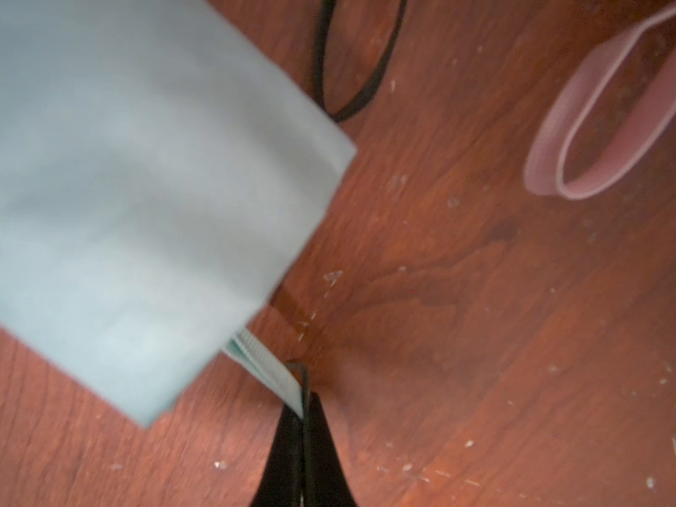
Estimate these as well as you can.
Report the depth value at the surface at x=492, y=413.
112 millimeters from the camera.

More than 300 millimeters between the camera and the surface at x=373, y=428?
No

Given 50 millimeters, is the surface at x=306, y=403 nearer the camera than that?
No

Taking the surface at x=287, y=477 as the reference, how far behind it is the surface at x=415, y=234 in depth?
By about 24 millimeters.

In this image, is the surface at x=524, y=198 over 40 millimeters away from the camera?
Yes

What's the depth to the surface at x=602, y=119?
I'd estimate 85 millimeters.

